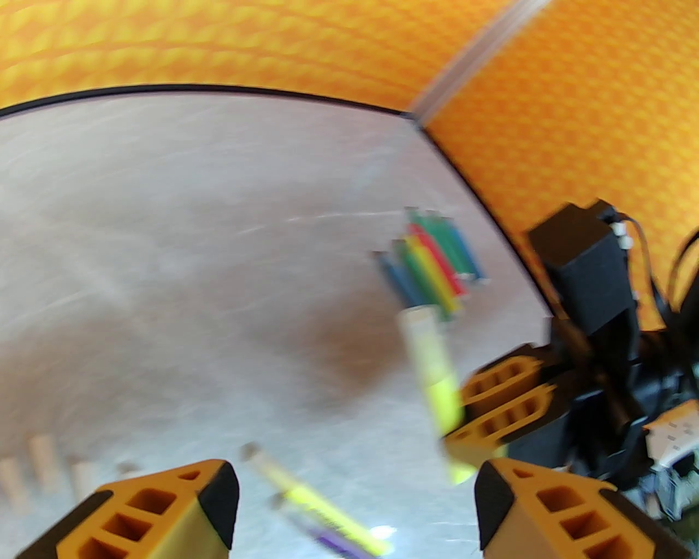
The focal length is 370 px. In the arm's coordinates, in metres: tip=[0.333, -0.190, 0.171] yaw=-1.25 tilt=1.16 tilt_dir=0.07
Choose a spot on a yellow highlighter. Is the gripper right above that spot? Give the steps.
Yellow highlighter: pixel (450, 303)
Spot straight below the gripper: (208, 488)
Gap right in the image ≈ 0.249 m
Gap up in the image ≈ 0.223 m
Image right, in the arm's axes = (cos(yaw), sin(yaw)) = (cos(-1.25), sin(-1.25)) = (0.315, -0.949)
Image up, in the arm's axes = (-sin(yaw), cos(yaw)) = (0.949, 0.315)
Move = gap right · image right + gap up · image up = 0.249 · (0.315, -0.949) + 0.223 · (0.949, 0.315) = (0.290, -0.166) m
Goal = tip + move = (0.333, -0.190) + (0.290, -0.166) = (0.623, -0.356) m
Length of the move = √(0.290² + (-0.166)²) = 0.334 m
Lined up (within 0.02 m)? 0.334 ≥ 0.02, so no
